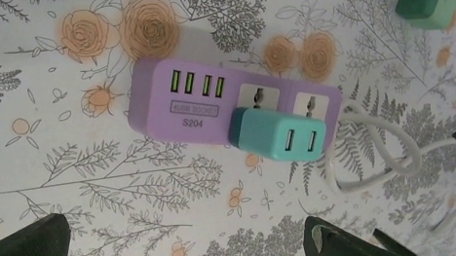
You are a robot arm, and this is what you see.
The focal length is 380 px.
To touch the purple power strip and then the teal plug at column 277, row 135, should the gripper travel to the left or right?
right
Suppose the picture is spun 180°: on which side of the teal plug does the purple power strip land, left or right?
right
